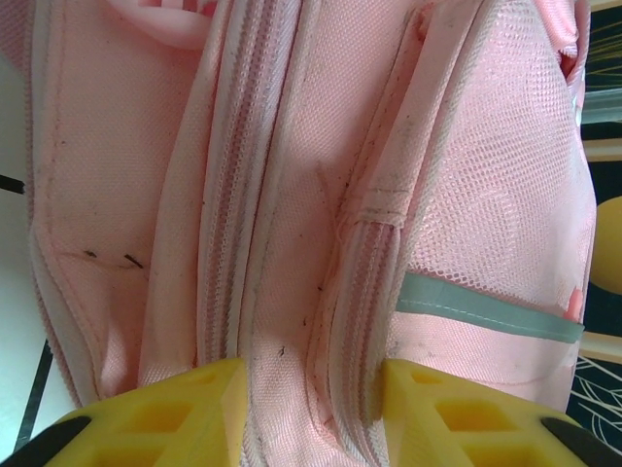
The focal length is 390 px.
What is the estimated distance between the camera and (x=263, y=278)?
99 mm

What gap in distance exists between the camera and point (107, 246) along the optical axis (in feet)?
0.32

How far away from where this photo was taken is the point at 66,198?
94 mm

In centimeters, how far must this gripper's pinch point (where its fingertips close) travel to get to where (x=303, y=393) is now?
1.3

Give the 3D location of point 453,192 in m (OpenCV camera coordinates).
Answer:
(0.041, -0.012, 0.109)

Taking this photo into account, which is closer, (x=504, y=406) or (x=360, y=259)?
(x=504, y=406)

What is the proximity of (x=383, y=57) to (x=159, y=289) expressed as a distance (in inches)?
3.35

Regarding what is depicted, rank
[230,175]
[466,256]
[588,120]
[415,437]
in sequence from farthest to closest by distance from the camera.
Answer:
1. [588,120]
2. [466,256]
3. [230,175]
4. [415,437]

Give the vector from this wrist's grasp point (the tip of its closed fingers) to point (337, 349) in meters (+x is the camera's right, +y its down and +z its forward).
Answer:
(0.006, -0.006, 0.001)

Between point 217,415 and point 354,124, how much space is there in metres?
0.08

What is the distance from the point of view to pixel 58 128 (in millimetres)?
93

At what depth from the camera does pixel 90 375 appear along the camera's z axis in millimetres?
95

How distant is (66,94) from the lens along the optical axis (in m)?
0.09

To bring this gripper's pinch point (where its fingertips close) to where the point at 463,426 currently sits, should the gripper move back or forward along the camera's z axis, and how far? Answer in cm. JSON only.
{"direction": "back", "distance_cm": 2.2}

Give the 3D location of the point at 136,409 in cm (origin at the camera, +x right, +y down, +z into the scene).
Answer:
(-3.1, 3.1, 6.8)

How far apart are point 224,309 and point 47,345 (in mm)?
78

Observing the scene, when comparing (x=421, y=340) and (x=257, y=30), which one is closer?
(x=257, y=30)

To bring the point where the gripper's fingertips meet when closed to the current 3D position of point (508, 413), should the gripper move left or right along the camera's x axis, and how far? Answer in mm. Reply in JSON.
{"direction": "right", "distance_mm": 33}

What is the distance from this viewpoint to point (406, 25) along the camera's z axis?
0.10 m

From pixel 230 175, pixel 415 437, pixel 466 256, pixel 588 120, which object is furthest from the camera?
pixel 588 120

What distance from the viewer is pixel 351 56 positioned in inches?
3.92

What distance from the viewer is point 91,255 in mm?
97

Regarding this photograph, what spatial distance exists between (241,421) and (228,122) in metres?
0.07

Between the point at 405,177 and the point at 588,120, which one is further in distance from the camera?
the point at 588,120

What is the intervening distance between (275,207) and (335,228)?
18 millimetres

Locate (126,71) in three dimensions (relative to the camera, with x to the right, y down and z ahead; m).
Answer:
(-0.046, -0.041, 0.096)
